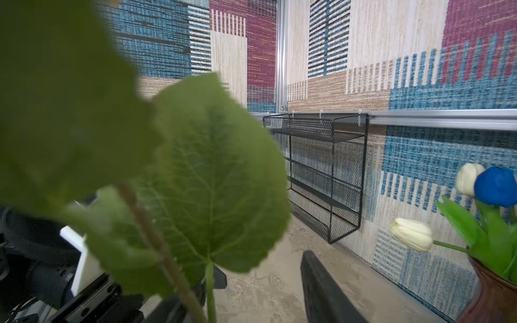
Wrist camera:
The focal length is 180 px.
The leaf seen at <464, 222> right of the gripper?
yes
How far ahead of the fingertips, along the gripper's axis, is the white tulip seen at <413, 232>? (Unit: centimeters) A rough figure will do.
10 centimeters
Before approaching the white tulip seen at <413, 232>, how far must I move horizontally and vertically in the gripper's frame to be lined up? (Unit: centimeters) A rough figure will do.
right: 20 centimeters; down: 10 centimeters
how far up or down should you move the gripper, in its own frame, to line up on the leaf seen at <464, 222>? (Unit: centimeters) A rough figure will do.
down: 9 centimeters
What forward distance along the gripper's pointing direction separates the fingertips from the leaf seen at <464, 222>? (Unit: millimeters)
118 millimeters
